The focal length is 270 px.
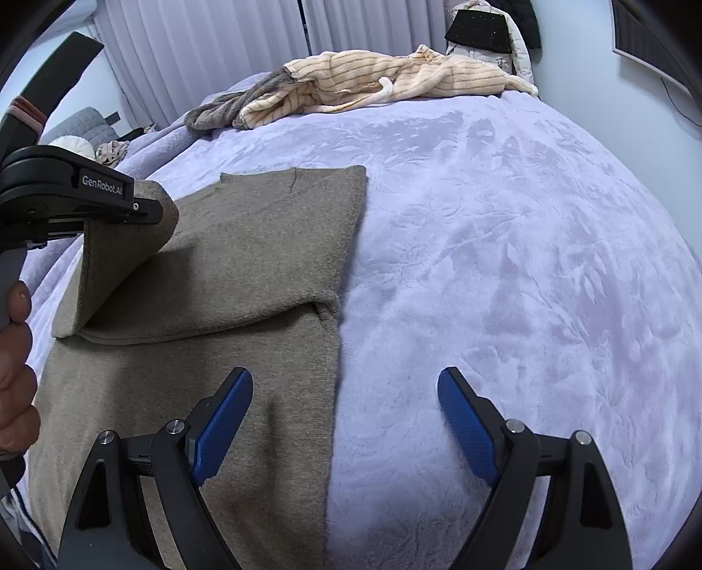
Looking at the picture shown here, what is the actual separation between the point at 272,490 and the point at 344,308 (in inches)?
4.47

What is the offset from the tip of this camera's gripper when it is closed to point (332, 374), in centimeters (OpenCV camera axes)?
(-0.7, 0.1, 0.2)

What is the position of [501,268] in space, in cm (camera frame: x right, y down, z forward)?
(10.6, -2.1, 15.9)

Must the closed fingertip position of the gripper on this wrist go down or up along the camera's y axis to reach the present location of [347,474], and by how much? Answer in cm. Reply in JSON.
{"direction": "down", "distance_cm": 4.3}

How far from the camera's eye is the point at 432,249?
0.182 metres

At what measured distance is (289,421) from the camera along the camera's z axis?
124 millimetres

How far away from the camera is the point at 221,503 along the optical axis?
3.93 inches

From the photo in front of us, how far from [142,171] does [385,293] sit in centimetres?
67.3

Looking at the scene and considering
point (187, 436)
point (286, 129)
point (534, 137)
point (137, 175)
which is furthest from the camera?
point (137, 175)

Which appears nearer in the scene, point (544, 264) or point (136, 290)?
point (544, 264)

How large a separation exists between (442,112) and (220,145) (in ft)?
1.349

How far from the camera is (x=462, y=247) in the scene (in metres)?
0.177

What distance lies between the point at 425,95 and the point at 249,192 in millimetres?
430

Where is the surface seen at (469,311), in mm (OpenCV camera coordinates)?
(74, 7, 147)

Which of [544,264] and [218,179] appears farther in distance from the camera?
[218,179]

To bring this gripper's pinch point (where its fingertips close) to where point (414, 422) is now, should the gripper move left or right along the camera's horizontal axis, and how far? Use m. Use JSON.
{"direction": "right", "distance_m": 0.032}

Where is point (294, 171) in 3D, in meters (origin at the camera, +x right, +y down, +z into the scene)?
(-0.053, -0.137, 0.264)

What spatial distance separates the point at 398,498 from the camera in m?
0.093

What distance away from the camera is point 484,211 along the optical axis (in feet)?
0.635

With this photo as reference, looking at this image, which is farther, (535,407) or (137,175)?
(137,175)

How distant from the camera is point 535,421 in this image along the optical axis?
9.8cm

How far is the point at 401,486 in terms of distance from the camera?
97mm

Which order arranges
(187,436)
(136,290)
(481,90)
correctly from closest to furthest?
(187,436) < (136,290) < (481,90)

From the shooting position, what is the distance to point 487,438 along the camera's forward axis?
0.065 metres

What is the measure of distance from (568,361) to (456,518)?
0.337ft

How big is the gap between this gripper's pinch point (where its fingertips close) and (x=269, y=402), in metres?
0.045
